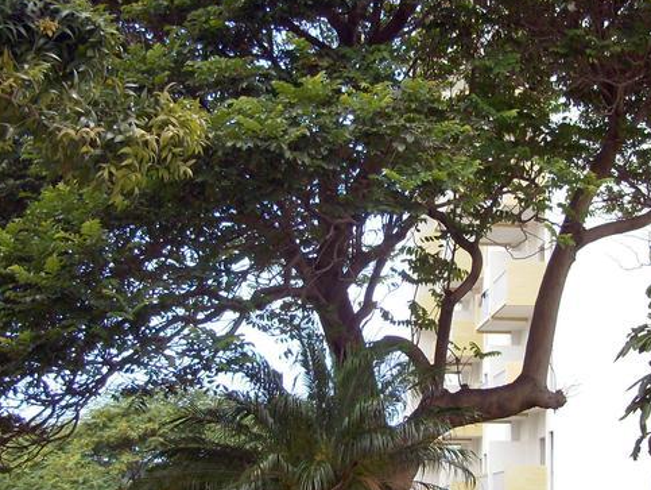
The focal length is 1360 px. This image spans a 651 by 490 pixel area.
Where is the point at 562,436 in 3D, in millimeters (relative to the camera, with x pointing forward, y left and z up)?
(31045, -5437, -4387)

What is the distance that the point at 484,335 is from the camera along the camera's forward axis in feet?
131

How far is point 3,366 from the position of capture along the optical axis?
47.5 feet

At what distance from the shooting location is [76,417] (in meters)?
16.5

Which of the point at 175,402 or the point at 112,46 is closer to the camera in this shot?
the point at 112,46

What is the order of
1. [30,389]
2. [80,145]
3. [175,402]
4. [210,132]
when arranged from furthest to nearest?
[175,402], [30,389], [210,132], [80,145]

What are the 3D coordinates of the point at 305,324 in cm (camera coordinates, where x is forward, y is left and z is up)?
(1900, 28, -111)

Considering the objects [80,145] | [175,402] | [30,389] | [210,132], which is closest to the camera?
[80,145]

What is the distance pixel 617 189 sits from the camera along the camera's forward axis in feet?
61.1

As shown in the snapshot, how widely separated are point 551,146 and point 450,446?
4.01m

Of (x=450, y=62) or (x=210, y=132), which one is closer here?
(x=210, y=132)

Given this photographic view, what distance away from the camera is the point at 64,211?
14.2m

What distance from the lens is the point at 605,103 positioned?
16.9m

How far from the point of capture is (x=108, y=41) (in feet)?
34.9

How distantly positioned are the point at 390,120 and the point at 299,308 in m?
6.04

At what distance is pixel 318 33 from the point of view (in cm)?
1660

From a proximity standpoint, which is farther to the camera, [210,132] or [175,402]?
[175,402]

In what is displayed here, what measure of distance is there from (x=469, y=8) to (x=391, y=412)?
4.76m

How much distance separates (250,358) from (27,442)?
2.92 metres

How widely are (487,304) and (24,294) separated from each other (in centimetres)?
2201

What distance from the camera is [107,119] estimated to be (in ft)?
34.2

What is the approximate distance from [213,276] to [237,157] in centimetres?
260

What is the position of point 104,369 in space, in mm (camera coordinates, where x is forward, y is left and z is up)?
(15847, 2557, -1437)
